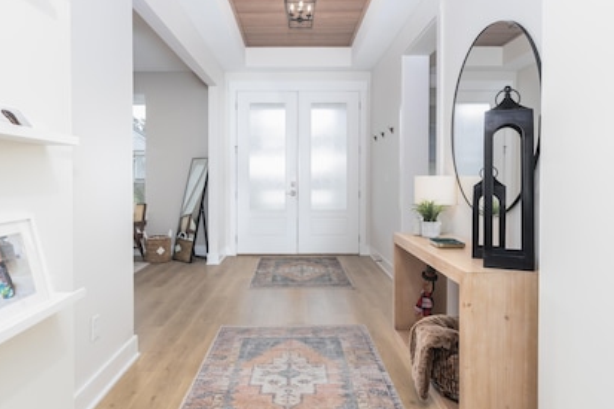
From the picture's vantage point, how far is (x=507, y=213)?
2.21m

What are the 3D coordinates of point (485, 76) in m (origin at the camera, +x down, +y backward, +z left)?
(-0.69, -2.40, -0.95)

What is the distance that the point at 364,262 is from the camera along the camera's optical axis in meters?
5.69

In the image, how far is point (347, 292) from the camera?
4.25 meters

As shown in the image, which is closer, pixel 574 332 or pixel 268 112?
pixel 574 332

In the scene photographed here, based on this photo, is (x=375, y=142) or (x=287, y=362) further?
(x=375, y=142)

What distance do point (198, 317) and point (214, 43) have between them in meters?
2.89

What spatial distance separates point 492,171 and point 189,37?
3088mm

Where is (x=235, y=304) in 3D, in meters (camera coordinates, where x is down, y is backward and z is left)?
(0.85, -3.87, 0.61)

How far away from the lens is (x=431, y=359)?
2.19 metres

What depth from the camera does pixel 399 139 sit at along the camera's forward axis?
4.56 m

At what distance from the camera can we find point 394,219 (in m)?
4.80

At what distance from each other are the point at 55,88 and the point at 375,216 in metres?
4.67

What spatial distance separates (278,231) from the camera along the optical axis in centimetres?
622

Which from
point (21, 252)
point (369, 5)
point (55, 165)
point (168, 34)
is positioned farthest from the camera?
point (369, 5)

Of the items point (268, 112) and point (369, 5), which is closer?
point (369, 5)

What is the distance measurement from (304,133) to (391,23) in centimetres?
222

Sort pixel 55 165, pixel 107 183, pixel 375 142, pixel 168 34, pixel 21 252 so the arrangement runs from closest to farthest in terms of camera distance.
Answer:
pixel 21 252
pixel 55 165
pixel 107 183
pixel 168 34
pixel 375 142

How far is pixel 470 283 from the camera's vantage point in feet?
6.00

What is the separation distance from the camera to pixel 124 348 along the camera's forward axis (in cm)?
254

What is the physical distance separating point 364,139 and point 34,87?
5.07 meters

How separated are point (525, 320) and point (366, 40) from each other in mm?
3601

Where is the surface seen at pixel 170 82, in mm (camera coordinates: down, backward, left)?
(-1741, -6303, 1946)
